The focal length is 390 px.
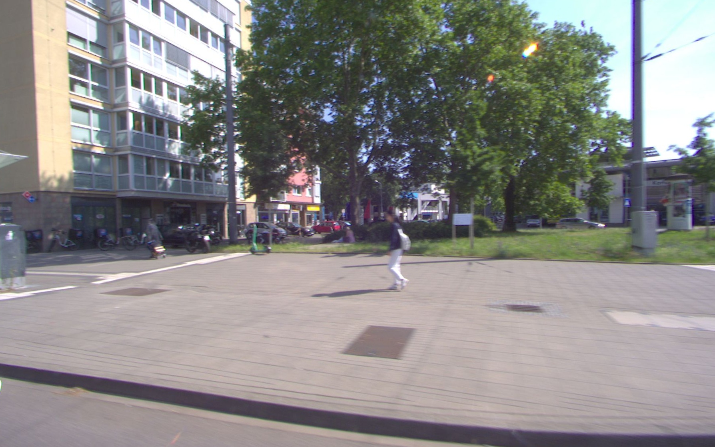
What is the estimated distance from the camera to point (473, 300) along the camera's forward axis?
729 cm

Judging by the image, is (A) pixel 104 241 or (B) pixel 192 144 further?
(B) pixel 192 144

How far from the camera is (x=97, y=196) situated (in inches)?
953

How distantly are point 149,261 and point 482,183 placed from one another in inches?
495

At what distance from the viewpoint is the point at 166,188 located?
2756 centimetres

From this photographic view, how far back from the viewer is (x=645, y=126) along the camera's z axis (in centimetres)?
1363

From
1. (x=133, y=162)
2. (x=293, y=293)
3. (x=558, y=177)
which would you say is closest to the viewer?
(x=293, y=293)

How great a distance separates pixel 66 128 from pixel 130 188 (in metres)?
4.66

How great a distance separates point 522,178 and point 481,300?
1180 inches

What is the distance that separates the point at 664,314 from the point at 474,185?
9.30 metres

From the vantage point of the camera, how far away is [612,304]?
6801mm

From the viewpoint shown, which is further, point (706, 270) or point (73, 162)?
point (73, 162)

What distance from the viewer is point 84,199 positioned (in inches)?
922

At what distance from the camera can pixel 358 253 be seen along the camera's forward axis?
14412mm

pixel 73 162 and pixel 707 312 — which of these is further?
pixel 73 162

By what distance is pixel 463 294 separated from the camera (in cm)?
764

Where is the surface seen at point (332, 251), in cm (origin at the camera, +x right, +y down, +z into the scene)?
(-95, 102, 1499)

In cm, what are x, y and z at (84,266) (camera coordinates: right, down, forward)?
(-936, 140, 1325)

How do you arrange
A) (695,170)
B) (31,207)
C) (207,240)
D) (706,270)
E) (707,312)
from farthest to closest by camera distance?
(31,207)
(695,170)
(207,240)
(706,270)
(707,312)

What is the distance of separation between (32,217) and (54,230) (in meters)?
1.39

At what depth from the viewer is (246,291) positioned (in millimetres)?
8531

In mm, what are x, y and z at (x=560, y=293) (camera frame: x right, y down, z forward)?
(3945, 1319, 7743)

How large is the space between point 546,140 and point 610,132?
6.17 metres
